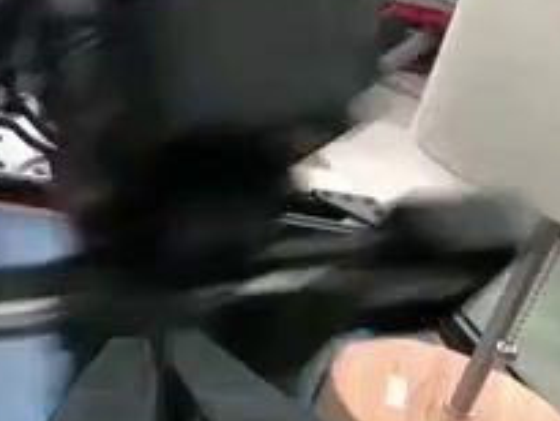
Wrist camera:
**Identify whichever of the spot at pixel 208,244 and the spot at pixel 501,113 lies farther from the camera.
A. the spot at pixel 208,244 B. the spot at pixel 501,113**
B. the spot at pixel 501,113

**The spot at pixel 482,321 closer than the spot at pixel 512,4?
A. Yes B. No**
B. No

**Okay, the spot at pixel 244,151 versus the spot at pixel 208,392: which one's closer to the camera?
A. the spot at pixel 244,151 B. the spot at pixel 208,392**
B. the spot at pixel 208,392

